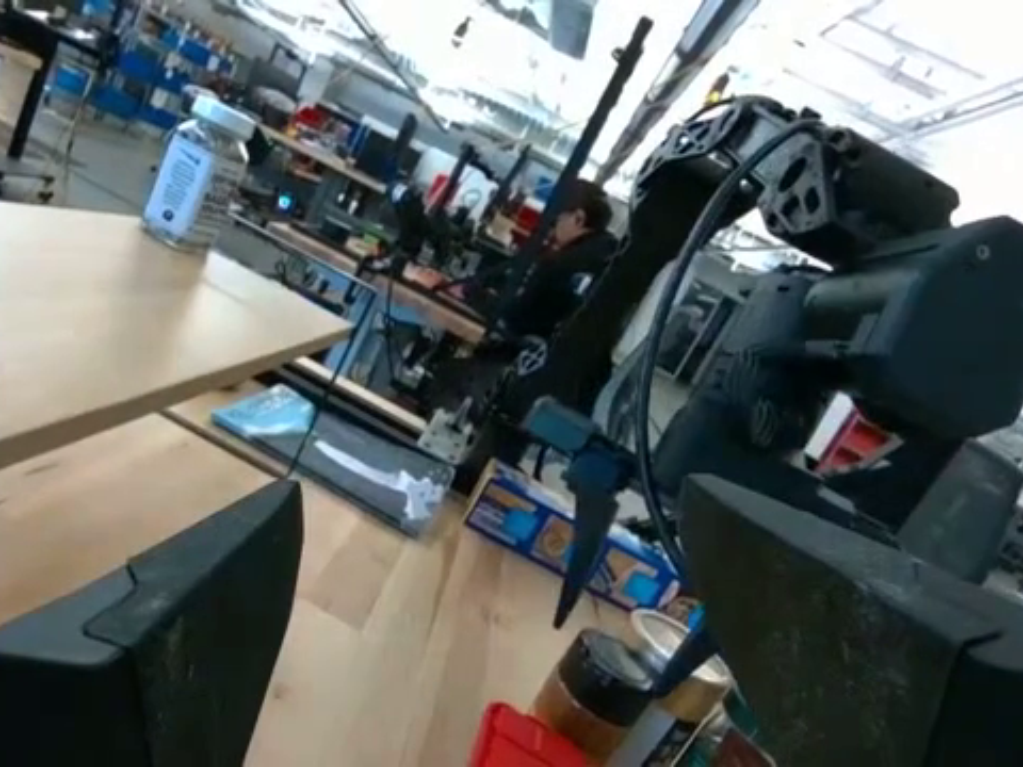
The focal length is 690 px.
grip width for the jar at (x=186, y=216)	5.4 centimetres
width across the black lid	4.3 centimetres
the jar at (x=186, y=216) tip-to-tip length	10.6 centimetres
